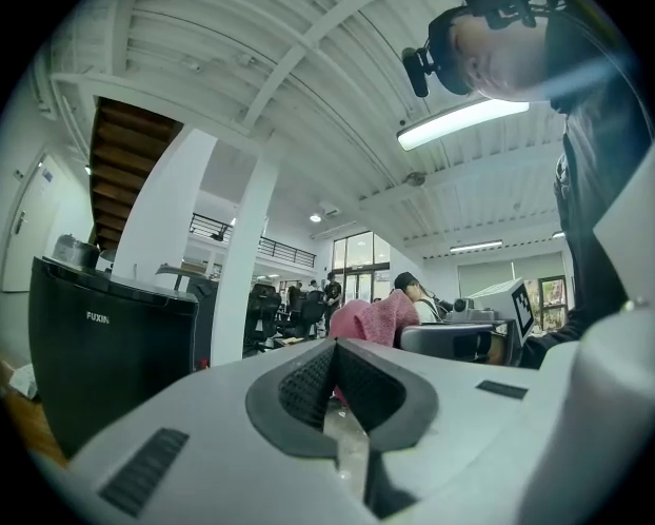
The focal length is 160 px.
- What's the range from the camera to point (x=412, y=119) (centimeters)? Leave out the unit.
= 109.4
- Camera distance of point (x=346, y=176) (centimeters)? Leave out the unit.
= 204.4
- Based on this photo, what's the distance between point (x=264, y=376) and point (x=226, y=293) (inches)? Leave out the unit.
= 47.8
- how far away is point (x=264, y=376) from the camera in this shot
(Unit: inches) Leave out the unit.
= 2.6
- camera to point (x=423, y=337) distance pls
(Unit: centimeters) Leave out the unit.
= 12.0
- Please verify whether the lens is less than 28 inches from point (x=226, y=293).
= No
